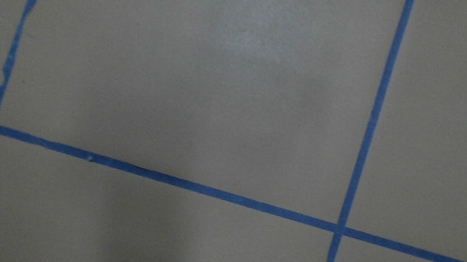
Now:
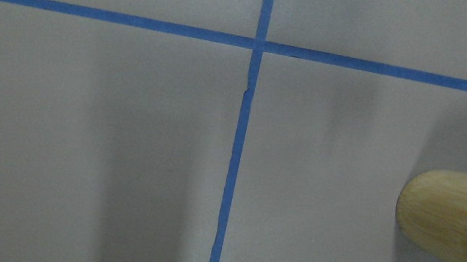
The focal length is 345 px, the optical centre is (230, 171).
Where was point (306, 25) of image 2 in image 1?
[379, 217]
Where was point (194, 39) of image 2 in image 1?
[284, 218]
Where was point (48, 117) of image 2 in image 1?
out of view
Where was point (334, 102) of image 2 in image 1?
out of view
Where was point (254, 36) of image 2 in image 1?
[335, 221]
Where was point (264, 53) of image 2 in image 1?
[343, 237]
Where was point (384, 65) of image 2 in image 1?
[439, 255]
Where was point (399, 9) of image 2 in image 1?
[453, 211]
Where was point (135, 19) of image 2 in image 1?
[234, 197]
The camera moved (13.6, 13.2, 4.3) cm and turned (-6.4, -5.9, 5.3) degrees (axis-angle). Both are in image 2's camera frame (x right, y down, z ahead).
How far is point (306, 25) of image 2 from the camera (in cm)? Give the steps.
In image 1: (379, 217)
Lens distortion: small
With the camera's turn undone = (379, 217) rotated by (6.4, 5.9, -5.3) degrees = (424, 163)
Parallax in y = 163 - 25 = 138 px
Pixels from centre = 163 - 171 = -8 px
Depth = (focal length * move down - pixels from centre * move ahead) / parallax = (345 * 13.2 - (-8) * 4.3) / 138 = (4554 - (-34.4)) / 138 = 4588.4 / 138 = 33.2 cm
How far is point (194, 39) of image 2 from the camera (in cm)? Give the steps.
In image 1: (284, 218)
Lens distortion: small
With the camera's turn undone = (284, 218) rotated by (6.4, 5.9, -5.3) degrees = (323, 173)
Parallax in y = 173 - 39 = 134 px
Pixels from centre = 173 - 171 = 2 px
Depth = (focal length * move down - pixels from centre * move ahead) / parallax = (345 * 13.2 - 2 * 4.3) / 134 = (4554 - 8.6) / 134 = 4545.4 / 134 = 33.9 cm
